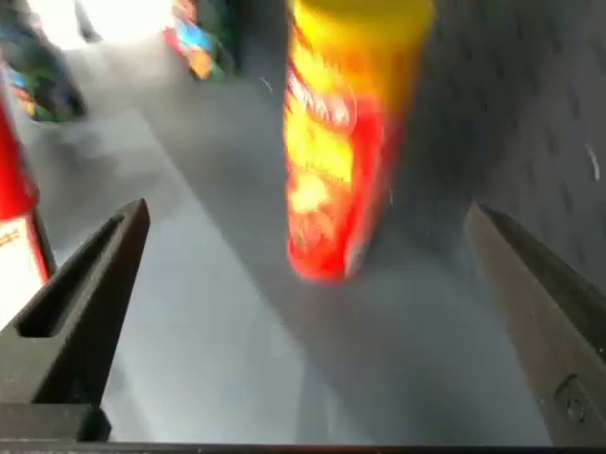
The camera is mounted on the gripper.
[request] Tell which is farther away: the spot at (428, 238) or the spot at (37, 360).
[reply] the spot at (428, 238)
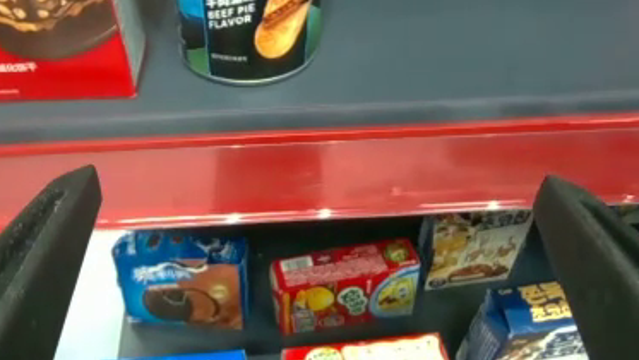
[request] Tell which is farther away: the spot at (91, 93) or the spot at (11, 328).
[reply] the spot at (91, 93)
